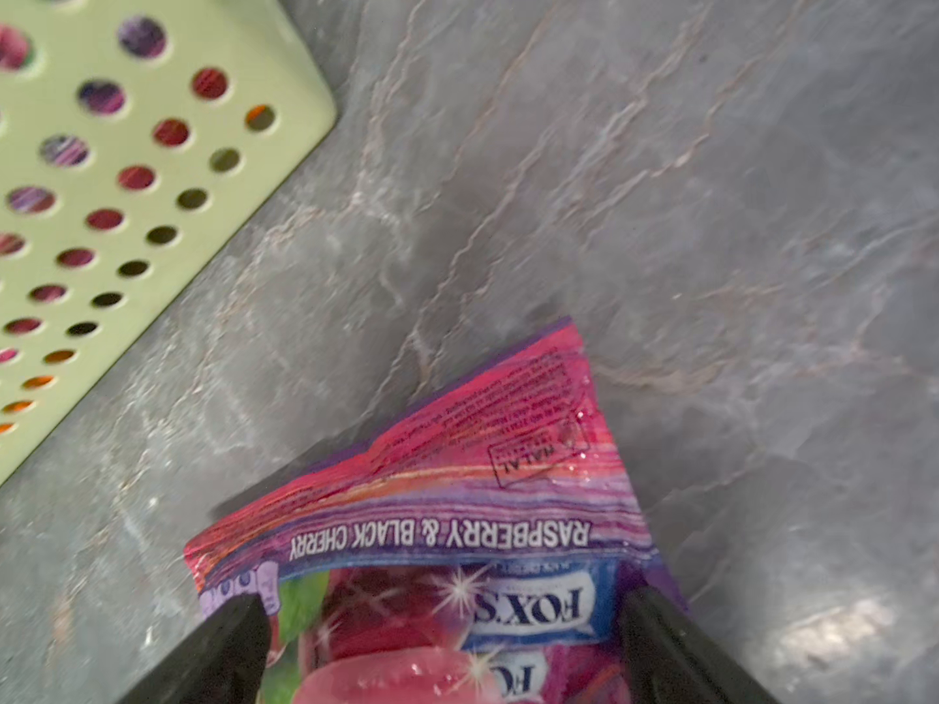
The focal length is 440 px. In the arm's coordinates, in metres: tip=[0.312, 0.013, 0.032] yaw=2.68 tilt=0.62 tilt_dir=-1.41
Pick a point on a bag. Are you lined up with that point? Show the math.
Bag: pixel (442, 564)
Spot straight below the gripper: (445, 629)
Offset right in the image ~ 0.000 m
Offset up in the image ~ 0.014 m
Image right, in the arm's axes = (cos(yaw), sin(yaw)) = (cos(2.68), sin(2.68)) = (-0.895, 0.445)
Image up, in the arm's axes = (-sin(yaw), cos(yaw)) = (-0.445, -0.895)
Move = offset right * image right + offset up * image up = 0.000 * (-0.895, 0.445) + 0.014 * (-0.445, -0.895) = (-0.006, -0.013) m
New position = tip + move = (0.312, 0.013) + (-0.006, -0.013) = (0.306, 0.000) m
Distance to move = sqrt((-0.006)**2 + (-0.013)**2) = 0.014 m
Lined up (within 0.02 m)? 0.014 < 0.02, so yes
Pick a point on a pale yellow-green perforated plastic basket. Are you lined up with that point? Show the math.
Pale yellow-green perforated plastic basket: pixel (150, 112)
Spot straight below the gripper: (445, 629)
Offset right in the image ~ -0.065 m
Offset up in the image ~ 0.108 m
Image right, in the arm's axes = (cos(yaw), sin(yaw)) = (cos(2.68), sin(2.68)) = (-0.895, 0.445)
Image up, in the arm's axes = (-sin(yaw), cos(yaw)) = (-0.445, -0.895)
Move = offset right * image right + offset up * image up = -0.065 * (-0.895, 0.445) + 0.108 * (-0.445, -0.895) = (0.010, -0.126) m
New position = tip + move = (0.312, 0.013) + (0.010, -0.126) = (0.322, -0.113) m
Distance to move = sqrt(0.010**2 + (-0.126)**2) = 0.126 m
Lined up (within 0.02 m)? 0.126 >= 0.02, so no
